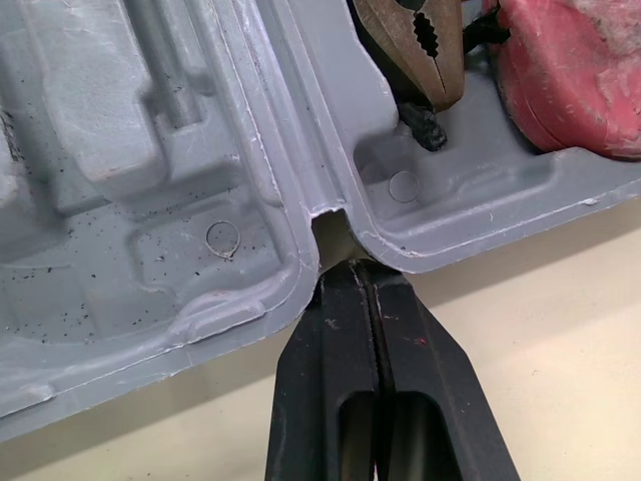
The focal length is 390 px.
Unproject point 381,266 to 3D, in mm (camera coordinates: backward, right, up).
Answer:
(-86, 13, -5)

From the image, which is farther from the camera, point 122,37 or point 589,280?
point 589,280

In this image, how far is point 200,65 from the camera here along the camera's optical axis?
84 millimetres

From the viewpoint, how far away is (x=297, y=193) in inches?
3.09

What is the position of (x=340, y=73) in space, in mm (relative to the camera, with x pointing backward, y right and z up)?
(-82, 4, 35)

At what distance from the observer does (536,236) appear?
0.357 ft

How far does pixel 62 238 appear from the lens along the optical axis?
0.094m

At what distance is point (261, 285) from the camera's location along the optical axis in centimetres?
8.2

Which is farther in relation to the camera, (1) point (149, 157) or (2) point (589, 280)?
(2) point (589, 280)

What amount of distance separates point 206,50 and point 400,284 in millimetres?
62

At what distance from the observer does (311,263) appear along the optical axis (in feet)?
0.257

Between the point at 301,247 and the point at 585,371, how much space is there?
0.089 m

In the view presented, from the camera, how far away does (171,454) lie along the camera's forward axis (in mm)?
100

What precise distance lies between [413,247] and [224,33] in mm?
57

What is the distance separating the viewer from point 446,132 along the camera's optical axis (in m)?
0.107

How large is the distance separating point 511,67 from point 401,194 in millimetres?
41

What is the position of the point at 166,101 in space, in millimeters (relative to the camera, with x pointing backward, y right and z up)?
(-89, -35, 32)

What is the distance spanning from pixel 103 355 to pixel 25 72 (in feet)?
0.222

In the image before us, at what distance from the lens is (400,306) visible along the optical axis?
7.4cm

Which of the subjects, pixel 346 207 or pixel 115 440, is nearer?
pixel 346 207

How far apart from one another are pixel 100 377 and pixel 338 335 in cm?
4.5
